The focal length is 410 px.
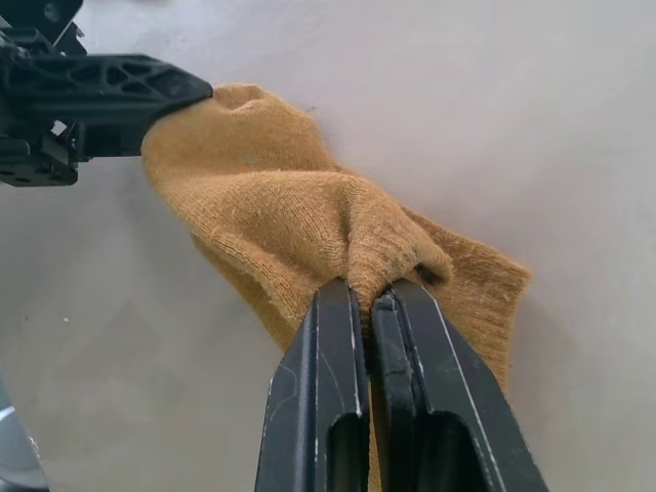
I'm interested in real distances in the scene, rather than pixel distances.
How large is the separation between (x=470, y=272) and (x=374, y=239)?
4.8cm

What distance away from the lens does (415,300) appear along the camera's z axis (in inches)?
2.98

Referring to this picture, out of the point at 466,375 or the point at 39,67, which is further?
the point at 39,67

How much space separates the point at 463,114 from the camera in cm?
18.9

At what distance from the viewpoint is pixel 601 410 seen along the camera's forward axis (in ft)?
0.425

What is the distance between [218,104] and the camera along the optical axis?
16.6 centimetres

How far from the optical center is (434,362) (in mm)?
64

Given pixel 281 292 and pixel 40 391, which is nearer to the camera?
pixel 281 292

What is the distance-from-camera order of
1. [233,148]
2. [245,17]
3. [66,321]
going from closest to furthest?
[233,148] < [66,321] < [245,17]

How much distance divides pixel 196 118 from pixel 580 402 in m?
0.171

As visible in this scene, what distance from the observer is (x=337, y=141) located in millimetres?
202

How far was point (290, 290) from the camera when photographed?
0.103 m

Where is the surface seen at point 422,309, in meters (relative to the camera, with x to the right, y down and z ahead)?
(0.018, 0.011, 0.073)

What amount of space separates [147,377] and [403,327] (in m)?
0.152

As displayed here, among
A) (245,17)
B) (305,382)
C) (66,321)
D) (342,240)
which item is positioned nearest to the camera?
(305,382)

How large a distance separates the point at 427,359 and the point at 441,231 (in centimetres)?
8.2

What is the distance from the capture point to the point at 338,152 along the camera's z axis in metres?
0.200

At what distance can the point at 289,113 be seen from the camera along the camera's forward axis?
168mm

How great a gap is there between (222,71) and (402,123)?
12.2cm

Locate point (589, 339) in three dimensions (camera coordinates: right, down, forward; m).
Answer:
(0.090, 0.032, 0.136)

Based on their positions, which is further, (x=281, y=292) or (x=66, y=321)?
(x=66, y=321)

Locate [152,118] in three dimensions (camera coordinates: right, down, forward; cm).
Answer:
(-7.2, -5.4, 17.0)

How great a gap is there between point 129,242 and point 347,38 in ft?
0.544
